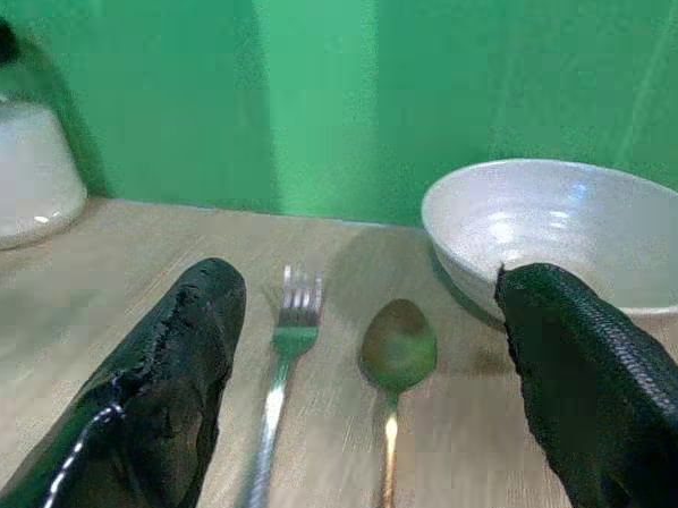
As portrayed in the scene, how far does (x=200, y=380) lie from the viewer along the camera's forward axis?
2.92 inches

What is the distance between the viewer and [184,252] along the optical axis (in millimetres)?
351

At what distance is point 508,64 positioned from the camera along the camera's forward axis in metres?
0.284

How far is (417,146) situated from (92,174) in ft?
0.979

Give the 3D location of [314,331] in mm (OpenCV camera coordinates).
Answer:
(-14, 45, 265)

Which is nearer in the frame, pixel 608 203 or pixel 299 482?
pixel 299 482

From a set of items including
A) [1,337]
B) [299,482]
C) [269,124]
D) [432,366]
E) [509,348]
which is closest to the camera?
[509,348]

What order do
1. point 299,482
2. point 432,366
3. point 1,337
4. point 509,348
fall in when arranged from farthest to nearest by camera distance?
point 1,337 > point 432,366 > point 299,482 > point 509,348

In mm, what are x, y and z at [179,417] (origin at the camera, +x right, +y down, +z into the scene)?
(-24, 24, 68)

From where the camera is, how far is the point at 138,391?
61mm

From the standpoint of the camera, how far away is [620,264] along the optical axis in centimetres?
27.2

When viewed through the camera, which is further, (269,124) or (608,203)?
(269,124)

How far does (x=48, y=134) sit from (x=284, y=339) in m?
0.259

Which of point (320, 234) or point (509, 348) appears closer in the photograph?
point (509, 348)

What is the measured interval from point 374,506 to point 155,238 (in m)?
0.269

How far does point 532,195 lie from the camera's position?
303 mm

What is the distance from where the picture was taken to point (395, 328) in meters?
0.253

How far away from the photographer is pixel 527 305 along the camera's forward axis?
0.285ft

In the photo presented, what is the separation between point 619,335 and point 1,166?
15.79 inches

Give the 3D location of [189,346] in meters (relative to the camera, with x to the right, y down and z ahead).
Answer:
(-0.024, 0.015, 0.072)

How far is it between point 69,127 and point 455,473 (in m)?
0.405

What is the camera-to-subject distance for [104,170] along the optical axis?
415mm

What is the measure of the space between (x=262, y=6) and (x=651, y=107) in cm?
25.7
